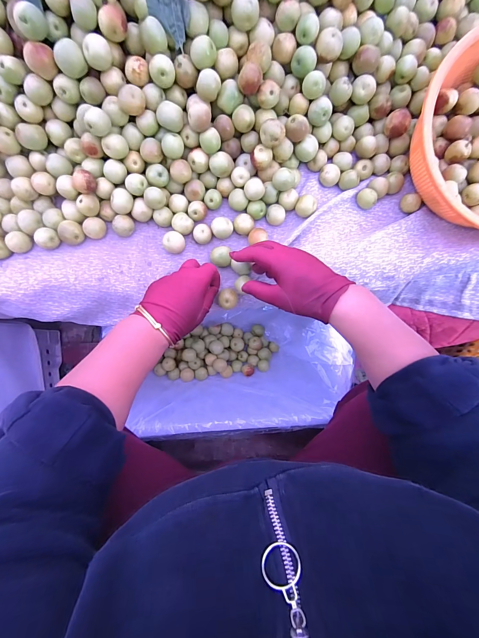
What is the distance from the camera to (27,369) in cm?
59.9

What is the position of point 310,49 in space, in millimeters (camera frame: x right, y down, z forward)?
(90, -344, 360)

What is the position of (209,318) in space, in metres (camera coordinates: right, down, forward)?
(-0.068, 0.000, 0.637)

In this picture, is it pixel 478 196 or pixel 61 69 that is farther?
pixel 478 196

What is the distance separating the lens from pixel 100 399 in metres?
0.262

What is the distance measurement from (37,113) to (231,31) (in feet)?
0.897

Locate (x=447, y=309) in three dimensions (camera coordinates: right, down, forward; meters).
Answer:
(0.336, -0.016, 0.454)

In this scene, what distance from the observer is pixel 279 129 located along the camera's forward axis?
1.217ft

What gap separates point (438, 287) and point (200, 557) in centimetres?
47.5

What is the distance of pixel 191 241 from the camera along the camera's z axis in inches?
16.87

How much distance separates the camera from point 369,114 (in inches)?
16.90

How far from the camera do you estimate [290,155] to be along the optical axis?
41.3 centimetres

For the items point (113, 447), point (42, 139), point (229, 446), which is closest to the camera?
point (113, 447)

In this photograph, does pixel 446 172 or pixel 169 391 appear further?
pixel 169 391

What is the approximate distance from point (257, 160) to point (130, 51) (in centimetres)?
20.3

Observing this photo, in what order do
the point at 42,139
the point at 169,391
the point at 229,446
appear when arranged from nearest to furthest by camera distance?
the point at 42,139, the point at 169,391, the point at 229,446

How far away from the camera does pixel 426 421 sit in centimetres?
25.4

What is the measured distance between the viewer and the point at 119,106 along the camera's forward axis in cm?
35.9

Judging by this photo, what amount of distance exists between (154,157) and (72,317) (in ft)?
0.855

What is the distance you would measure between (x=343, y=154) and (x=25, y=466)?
0.530 meters

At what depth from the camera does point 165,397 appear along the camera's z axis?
58.1 centimetres

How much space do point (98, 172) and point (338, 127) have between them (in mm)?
349

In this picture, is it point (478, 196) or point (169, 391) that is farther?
point (169, 391)
